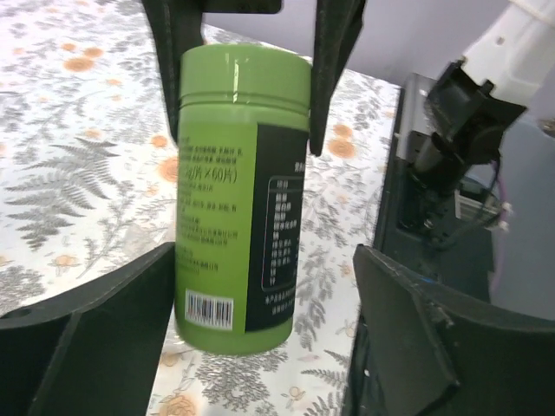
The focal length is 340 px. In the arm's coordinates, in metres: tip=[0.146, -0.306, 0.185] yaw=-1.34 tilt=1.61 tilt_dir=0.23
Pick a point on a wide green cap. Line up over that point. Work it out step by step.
Wide green cap: at (245, 74)
Spot straight below the gripper: (267, 252)
Gap right in the image ≈ -0.018 m
Gap up in the image ≈ 0.016 m
Image right, in the arm's axes = (cos(yaw), sin(yaw)) = (cos(-1.34), sin(-1.34)) = (0.229, -0.973)
Image up, in the arm's axes = (-sin(yaw), cos(yaw)) = (0.973, 0.229)
Move = gap right × image right + gap up × image up = -0.018 × (0.229, -0.973) + 0.016 × (0.973, 0.229) = (0.011, 0.021) m
New position = tip + move = (0.146, -0.306) + (0.011, 0.021) = (0.157, -0.285) m
Length of the move = √(0.011² + 0.021²) = 0.024 m
Lined up already (within 0.02 m)? 0.024 ≥ 0.02, so no
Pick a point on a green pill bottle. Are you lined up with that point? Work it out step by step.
Green pill bottle: at (245, 93)
Spot straight below the gripper: (267, 252)
Gap right in the image ≈ -0.018 m
Gap up in the image ≈ 0.012 m
Image right, in the arm's axes = (cos(yaw), sin(yaw)) = (cos(-1.34), sin(-1.34)) = (0.229, -0.973)
Image up, in the arm's axes = (-sin(yaw), cos(yaw)) = (0.973, 0.229)
Move = gap right × image right + gap up × image up = -0.018 × (0.229, -0.973) + 0.012 × (0.973, 0.229) = (0.008, 0.020) m
New position = tip + move = (0.146, -0.306) + (0.008, 0.020) = (0.154, -0.286) m
Length of the move = √(0.008² + 0.020²) = 0.022 m
Lined up (within 0.02 m)? 0.022 ≥ 0.02, so no
